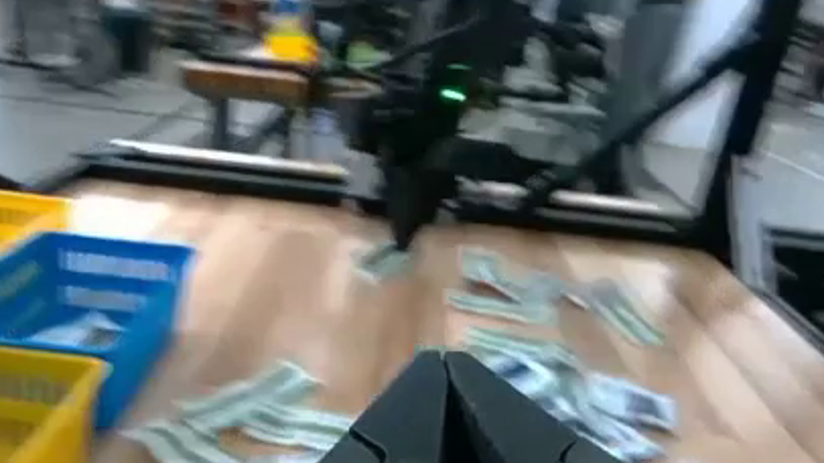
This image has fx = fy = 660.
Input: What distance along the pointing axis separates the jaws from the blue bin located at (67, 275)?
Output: 33.8 cm
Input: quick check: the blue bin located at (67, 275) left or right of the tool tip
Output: Left
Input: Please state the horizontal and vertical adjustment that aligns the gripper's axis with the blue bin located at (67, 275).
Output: Left by 23.6 cm, then down by 10.0 cm
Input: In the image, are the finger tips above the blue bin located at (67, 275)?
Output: No
